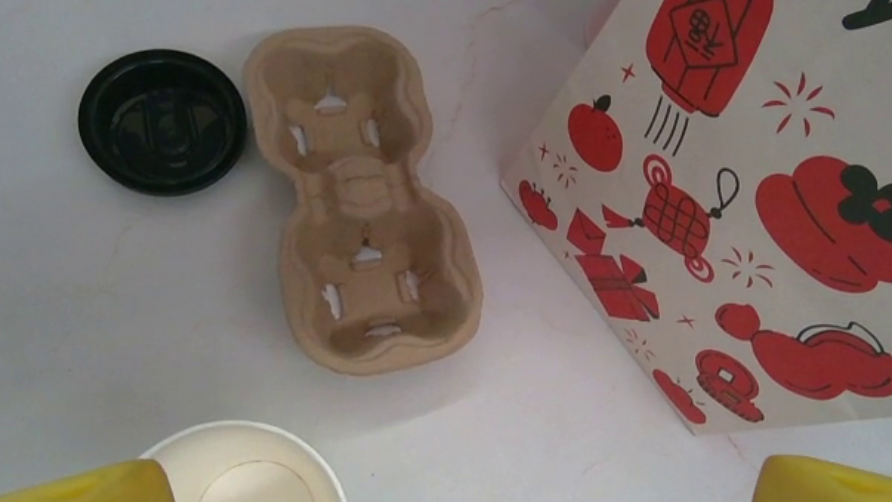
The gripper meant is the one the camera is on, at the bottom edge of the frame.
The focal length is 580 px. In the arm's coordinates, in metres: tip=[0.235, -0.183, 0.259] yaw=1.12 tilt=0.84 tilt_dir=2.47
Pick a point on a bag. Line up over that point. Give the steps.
Bag: at (719, 175)
Spot straight below the gripper: (358, 491)
Gap right in the image ≈ 0.129 m
Gap up in the image ≈ 0.118 m
Image right, in the arm's axes = (cos(yaw), sin(yaw)) = (cos(1.12), sin(1.12)) = (0.436, 0.900)
Image up, in the arm's axes = (-sin(yaw), cos(yaw)) = (-0.900, 0.436)
Move = gap right * image right + gap up * image up = 0.129 * (0.436, 0.900) + 0.118 * (-0.900, 0.436) = (-0.050, 0.168) m
New position = tip + move = (0.235, -0.183) + (-0.050, 0.168) = (0.185, -0.015) m
Distance to move = sqrt((-0.050)^2 + 0.168^2) = 0.175 m
Lined up already (within 0.02 m)? 0.175 >= 0.02, so no
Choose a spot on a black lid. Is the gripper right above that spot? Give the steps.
Black lid: at (163, 120)
Spot straight below the gripper: (358, 491)
Gap right in the image ≈ -0.129 m
Gap up in the image ≈ 0.211 m
Image right, in the arm's axes = (cos(yaw), sin(yaw)) = (cos(1.12), sin(1.12)) = (0.436, 0.900)
Image up, in the arm's axes = (-sin(yaw), cos(yaw)) = (-0.900, 0.436)
Move = gap right * image right + gap up * image up = -0.129 * (0.436, 0.900) + 0.211 * (-0.900, 0.436) = (-0.246, -0.024) m
New position = tip + move = (0.235, -0.183) + (-0.246, -0.024) = (-0.011, -0.207) m
Distance to move = sqrt((-0.246)^2 + (-0.024)^2) = 0.247 m
Lined up (within 0.02 m)? 0.247 >= 0.02, so no
